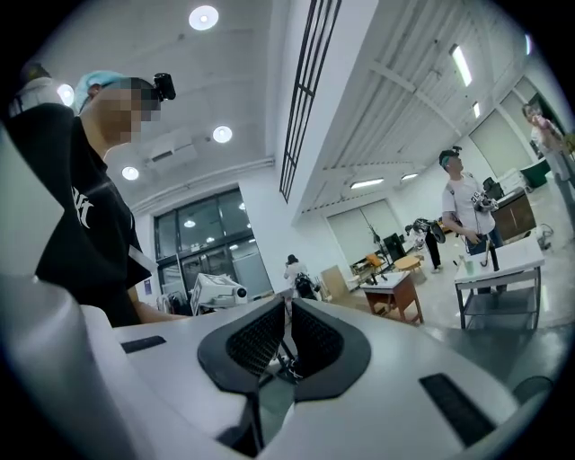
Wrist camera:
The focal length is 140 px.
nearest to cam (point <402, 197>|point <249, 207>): point <249, 207>
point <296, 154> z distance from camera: 8.5 feet
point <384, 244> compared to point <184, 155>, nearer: point <184, 155>
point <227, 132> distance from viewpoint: 9.7 feet
